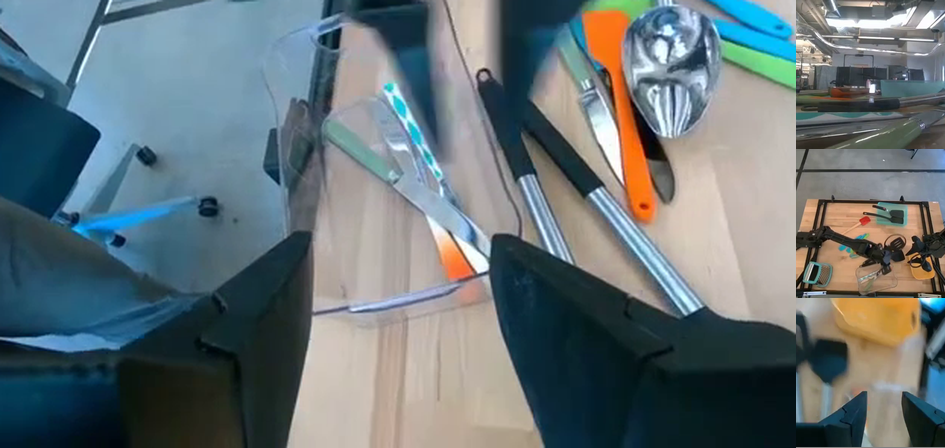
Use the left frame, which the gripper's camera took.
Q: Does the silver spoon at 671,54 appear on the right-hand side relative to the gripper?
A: yes
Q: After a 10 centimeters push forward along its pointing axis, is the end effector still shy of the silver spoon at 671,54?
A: yes
